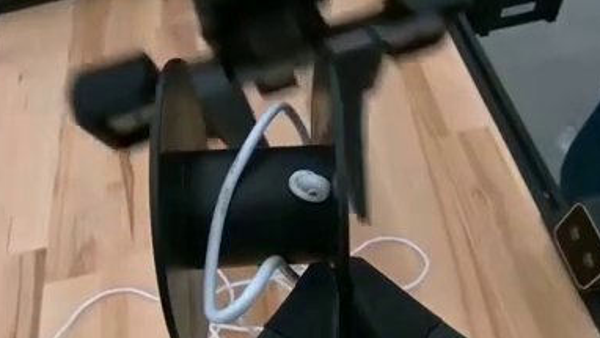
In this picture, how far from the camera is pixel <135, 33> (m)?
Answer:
about 0.523 metres
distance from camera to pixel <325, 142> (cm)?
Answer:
about 12.8 centimetres
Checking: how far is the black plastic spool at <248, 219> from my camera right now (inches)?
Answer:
about 4.8 inches
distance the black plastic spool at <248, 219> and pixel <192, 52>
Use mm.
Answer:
about 404 millimetres
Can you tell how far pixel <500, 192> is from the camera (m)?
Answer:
about 0.369 metres
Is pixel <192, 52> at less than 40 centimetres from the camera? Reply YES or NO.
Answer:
NO
